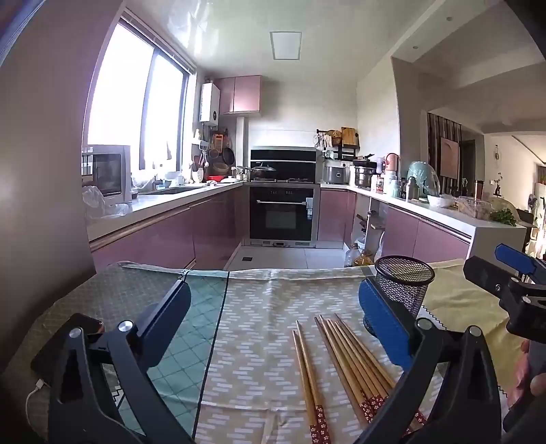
Between the spot at pixel (370, 276) and the spot at pixel (224, 311), what's the distance? Give it in centimeters. Just the number.
28.9
Estimate how far from the lens the spot at pixel (271, 344) is. Give it in centimeters. Just the number.
23.1
Of the two, the spot at pixel (370, 276) and the spot at pixel (417, 155), which one is farther back?
spot at pixel (417, 155)
